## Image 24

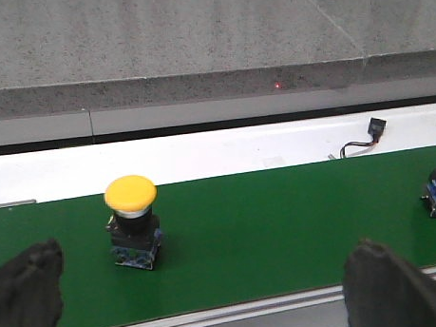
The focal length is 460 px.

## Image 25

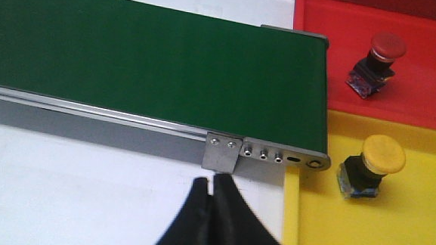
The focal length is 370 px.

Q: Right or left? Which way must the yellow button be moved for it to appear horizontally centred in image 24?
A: Right.
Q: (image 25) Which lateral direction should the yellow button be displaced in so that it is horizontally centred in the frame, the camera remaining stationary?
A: Left.
